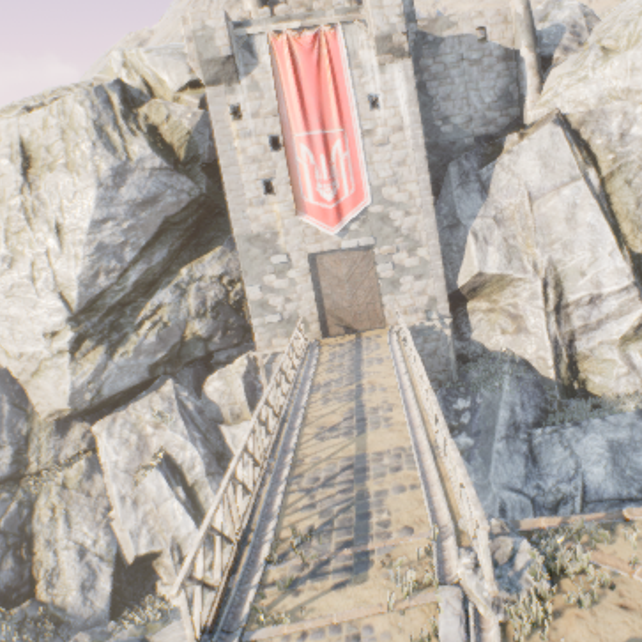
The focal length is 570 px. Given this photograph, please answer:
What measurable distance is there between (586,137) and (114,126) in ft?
71.1

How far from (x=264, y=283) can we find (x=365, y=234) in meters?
5.07

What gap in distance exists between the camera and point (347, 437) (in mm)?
15114

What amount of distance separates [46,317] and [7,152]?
8.66 metres

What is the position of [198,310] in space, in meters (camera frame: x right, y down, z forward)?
(-5.46, -0.65, 27.75)

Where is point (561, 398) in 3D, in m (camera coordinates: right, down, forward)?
(10.15, 3.24, 22.87)

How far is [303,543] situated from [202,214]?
19950mm

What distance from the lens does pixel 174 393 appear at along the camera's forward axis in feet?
89.8

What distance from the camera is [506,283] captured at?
25.0m

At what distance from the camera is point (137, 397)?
91.1 ft

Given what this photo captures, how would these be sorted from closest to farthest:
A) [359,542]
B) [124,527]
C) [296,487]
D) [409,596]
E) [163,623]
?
[409,596] → [359,542] → [296,487] → [163,623] → [124,527]

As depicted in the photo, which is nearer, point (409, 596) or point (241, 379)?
point (409, 596)

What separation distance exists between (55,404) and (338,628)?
21987 mm

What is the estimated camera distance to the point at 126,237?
2634cm

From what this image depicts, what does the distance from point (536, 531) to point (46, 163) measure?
26562 mm

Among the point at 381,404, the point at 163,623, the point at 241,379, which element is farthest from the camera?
the point at 241,379

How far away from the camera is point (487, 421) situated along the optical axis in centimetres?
2368

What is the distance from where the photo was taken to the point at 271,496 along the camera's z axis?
42.4ft

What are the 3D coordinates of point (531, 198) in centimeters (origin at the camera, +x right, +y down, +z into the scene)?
(983, -572, 2478)

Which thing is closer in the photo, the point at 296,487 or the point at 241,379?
the point at 296,487

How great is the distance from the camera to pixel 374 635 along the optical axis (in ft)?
27.9

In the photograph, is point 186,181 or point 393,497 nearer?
point 393,497

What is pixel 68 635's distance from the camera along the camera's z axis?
24.4 metres
